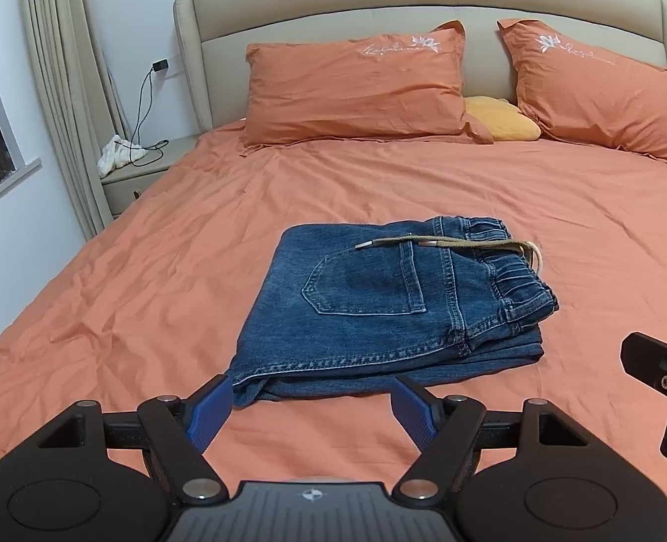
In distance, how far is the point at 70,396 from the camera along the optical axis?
35.1 cm

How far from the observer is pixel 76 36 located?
1.05 metres

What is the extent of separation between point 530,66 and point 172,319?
114.3 centimetres

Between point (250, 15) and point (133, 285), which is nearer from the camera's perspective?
point (133, 285)

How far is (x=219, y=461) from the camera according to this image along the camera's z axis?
29.0 centimetres

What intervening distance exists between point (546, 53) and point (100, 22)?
1.85 metres

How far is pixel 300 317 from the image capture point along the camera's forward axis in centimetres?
39.2

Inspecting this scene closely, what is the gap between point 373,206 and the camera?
0.65 metres

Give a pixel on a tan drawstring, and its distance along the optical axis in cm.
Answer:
(458, 245), 41.5 cm

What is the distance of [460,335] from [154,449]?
0.32m

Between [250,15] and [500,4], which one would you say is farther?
[250,15]

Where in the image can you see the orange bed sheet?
(162, 260)

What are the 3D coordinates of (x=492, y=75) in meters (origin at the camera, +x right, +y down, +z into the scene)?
(0.520, -0.636, 0.980)

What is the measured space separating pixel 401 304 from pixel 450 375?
0.10 m

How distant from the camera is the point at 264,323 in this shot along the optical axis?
1.272ft

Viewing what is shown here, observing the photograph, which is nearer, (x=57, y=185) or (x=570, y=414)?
(x=570, y=414)

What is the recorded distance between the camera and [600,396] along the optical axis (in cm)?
29.1

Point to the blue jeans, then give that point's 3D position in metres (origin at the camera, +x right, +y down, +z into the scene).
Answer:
(389, 309), at (0.061, 0.041, 0.387)

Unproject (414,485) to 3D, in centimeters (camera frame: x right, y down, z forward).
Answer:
(1.6, 4.0, 5.9)

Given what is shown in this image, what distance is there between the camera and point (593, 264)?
1.477 ft
